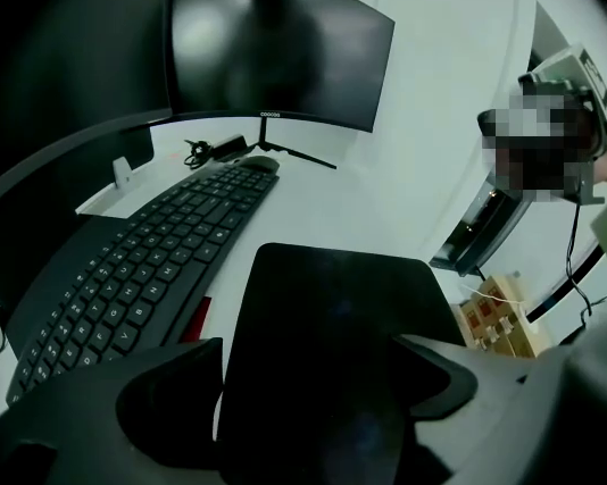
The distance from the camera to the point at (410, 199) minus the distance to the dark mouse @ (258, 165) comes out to 12.3 inches.
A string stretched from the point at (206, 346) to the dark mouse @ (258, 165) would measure 12.0 inches.
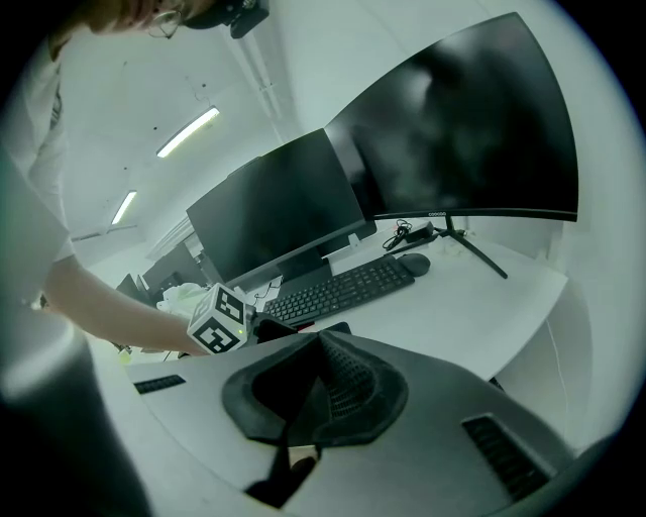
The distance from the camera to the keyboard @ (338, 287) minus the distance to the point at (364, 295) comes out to 2.3 inches.
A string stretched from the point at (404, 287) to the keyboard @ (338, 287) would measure 6.4 inches.
